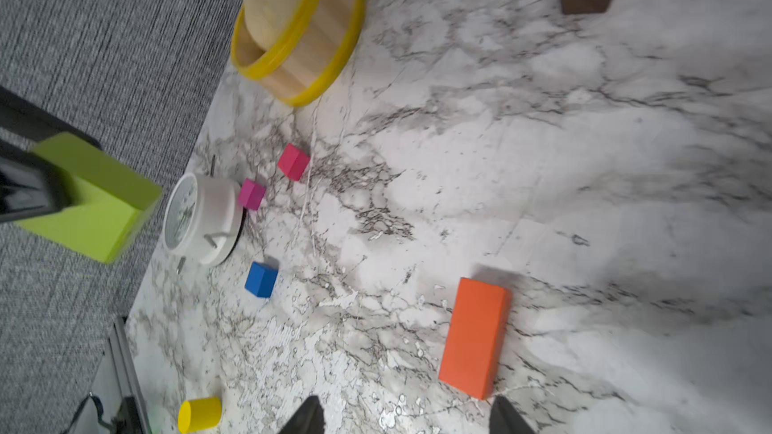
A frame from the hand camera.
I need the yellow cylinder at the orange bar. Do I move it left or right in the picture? right
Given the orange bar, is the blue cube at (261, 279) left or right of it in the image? left
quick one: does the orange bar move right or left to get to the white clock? left
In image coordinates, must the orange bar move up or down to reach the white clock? up
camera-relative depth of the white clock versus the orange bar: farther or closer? farther
